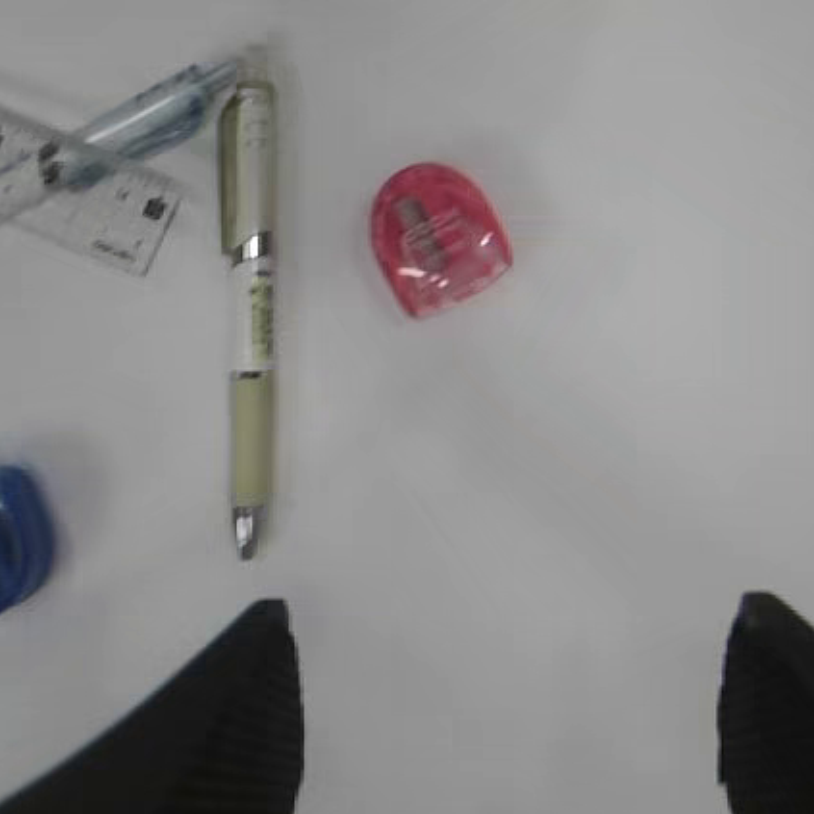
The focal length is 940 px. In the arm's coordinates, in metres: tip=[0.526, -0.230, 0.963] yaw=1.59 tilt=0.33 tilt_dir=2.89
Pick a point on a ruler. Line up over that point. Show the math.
Ruler: pixel (2, 168)
Spot straight below the gripper: (445, 447)
Error right in the image ≈ -0.125 m
Error up in the image ≈ 0.082 m
Image right, in the arm's axes = (cos(yaw), sin(yaw)) = (cos(1.59), sin(1.59)) = (-0.019, 1.000)
Image up, in the arm's axes = (-sin(yaw), cos(yaw)) = (-1.000, -0.019)
Move = error right × image right + error up × image up = -0.125 × (-0.019, 1.000) + 0.082 × (-1.000, -0.019) = (-0.080, -0.127) m
New position = tip + move = (0.526, -0.230) + (-0.080, -0.127) = (0.446, -0.357) m
Length of the move = √((-0.080)² + (-0.127)²) = 0.150 m
Lined up before the move (within 0.02 m)? 0.150 ≥ 0.02, so no
